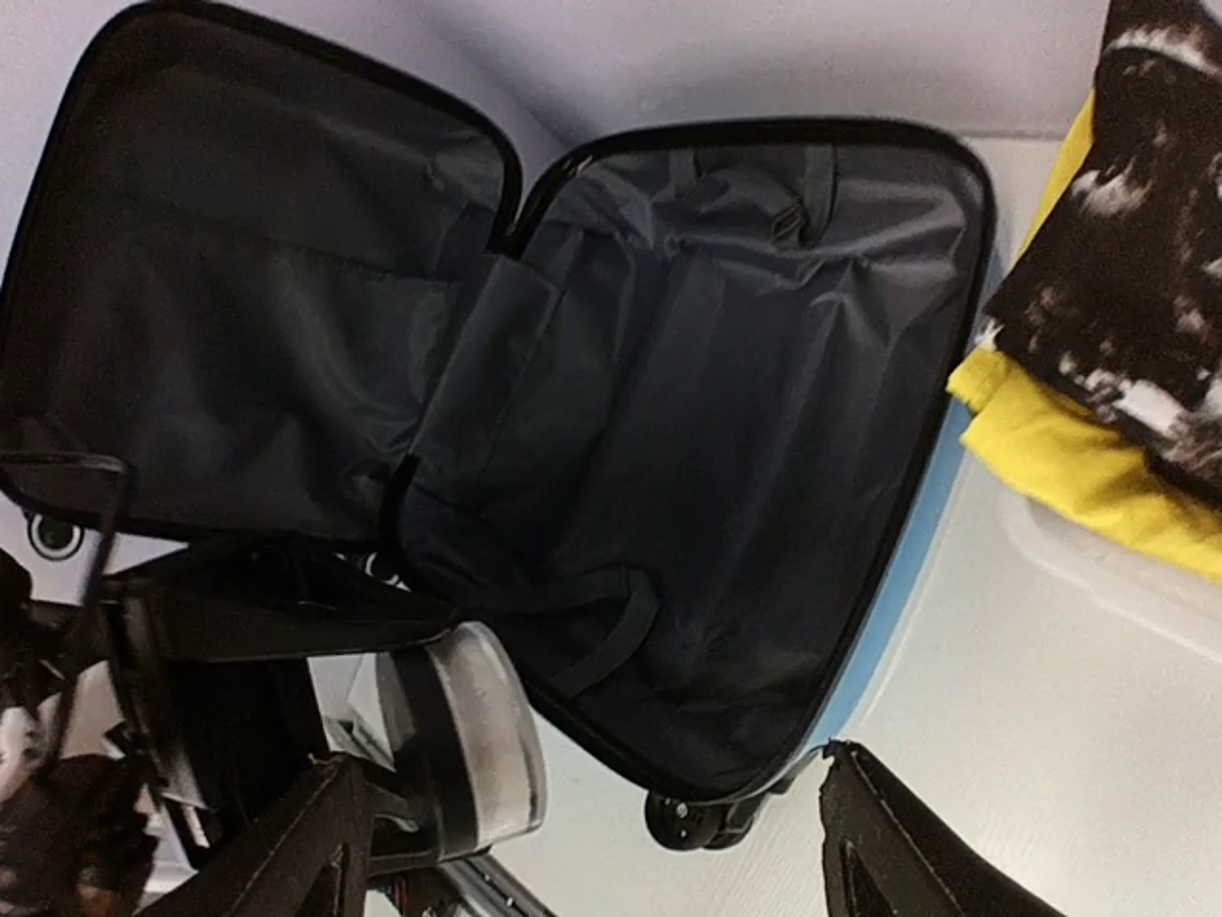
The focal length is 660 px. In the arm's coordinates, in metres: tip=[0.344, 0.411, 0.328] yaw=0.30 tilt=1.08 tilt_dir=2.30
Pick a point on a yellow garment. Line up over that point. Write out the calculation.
Yellow garment: at (1037, 440)
Spot straight below the gripper: (941, 739)
Offset right in the image ≈ 0.088 m
Offset up in the image ≈ 0.118 m
Image right, in the arm's axes = (cos(yaw), sin(yaw)) = (cos(0.30), sin(0.30)) = (0.955, 0.296)
Image up, in the arm's axes = (-sin(yaw), cos(yaw)) = (-0.296, 0.955)
Move = offset right * image right + offset up * image up = 0.088 * (0.955, 0.296) + 0.118 * (-0.296, 0.955) = (0.049, 0.139) m
Goal = tip + move = (0.344, 0.411) + (0.049, 0.139) = (0.393, 0.550) m
Length of the move = sqrt(0.049^2 + 0.139^2) = 0.147 m
Already lined up (within 0.02 m)? 0.147 >= 0.02, so no
